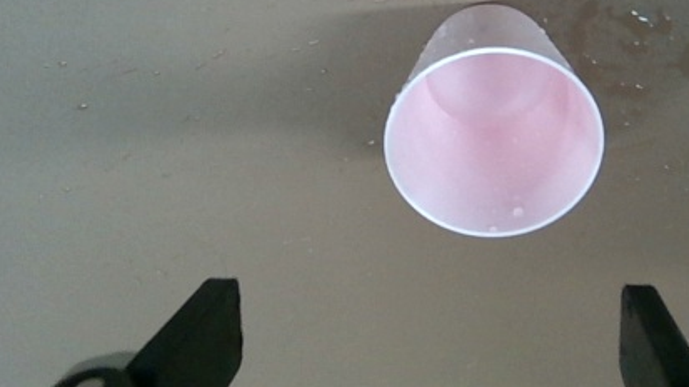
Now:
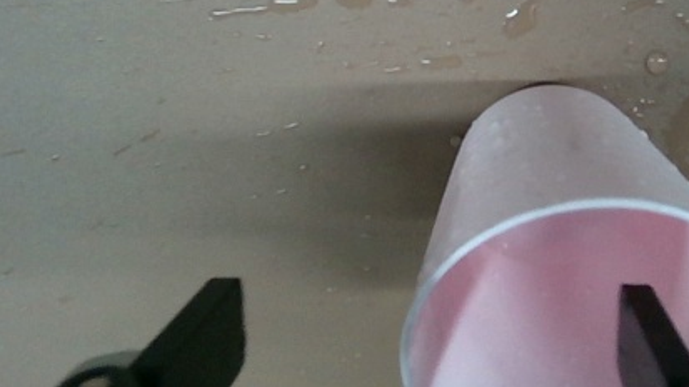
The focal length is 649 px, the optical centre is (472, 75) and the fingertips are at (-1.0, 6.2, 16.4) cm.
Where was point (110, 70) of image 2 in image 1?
[192, 10]
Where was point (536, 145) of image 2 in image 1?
[461, 31]
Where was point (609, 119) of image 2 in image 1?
[515, 18]
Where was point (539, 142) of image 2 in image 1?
[464, 29]
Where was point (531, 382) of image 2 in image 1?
[471, 185]
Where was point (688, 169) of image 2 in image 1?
[584, 59]
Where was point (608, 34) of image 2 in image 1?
out of view
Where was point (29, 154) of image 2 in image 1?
[139, 72]
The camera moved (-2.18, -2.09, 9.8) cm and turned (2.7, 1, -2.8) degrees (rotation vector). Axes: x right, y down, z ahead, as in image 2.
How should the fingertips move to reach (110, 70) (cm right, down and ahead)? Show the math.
Match in image 1: (192, 10)
Lens distortion: small
Without the rotation = (192, 10) rotated by (-2.7, -1, 2.8) degrees = (182, 26)
Disparity in x = 182 - 110 = 72 px
Pixels from centre = 182 - 472 = -290 px
Depth = (focal length * move right - pixels from centre * move ahead) / disparity = (649 * (-2.18) - (-290) * 9.8) / 72 = (-1414.82 - (-2842)) / 72 = 1427.18 / 72 = 19.8 cm
Right of the camera = (x - centre x) * depth / focal length = (110 - 472) * 19.8 / 649 = -11.0 cm
Down from the camera = (y - centre y) * depth / focal length = (70 - 75) * 19.8 / 649 = -0.2 cm
From the fingertips = (right, down, depth) - fingertips = (-11.0, -0.2, 19.8) - (-1.0, 6.2, 16.4) = (-10.0, -6.4, 3.4) cm
Between the fingers? no
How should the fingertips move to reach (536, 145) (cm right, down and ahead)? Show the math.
Match in image 1: (461, 31)
Lens distortion: small
Without the rotation = (461, 31) rotated by (-2.7, -1, 2.8) degrees = (451, 61)
Disparity in x = 451 - 536 = -85 px
Pixels from centre = 451 - 472 = -21 px
Depth = (focal length * move right - pixels from centre * move ahead) / disparity = (649 * (-2.18) - (-21) * 9.8) / (-85) = (-1414.82 - (-205.8)) / (-85) = -1209.02 / (-85) = 14.2 cm
Right of the camera = (x - centre x) * depth / focal length = (536 - 472) * 14.2 / 649 = 1.4 cm
Down from the camera = (y - centre y) * depth / focal length = (145 - 75) * 14.2 / 649 = 1.5 cm
From the fingertips = (right, down, depth) - fingertips = (1.4, 1.5, 14.2) - (-1.0, 6.2, 16.4) = (2.4, -4.7, -2.2) cm
Between the fingers? no
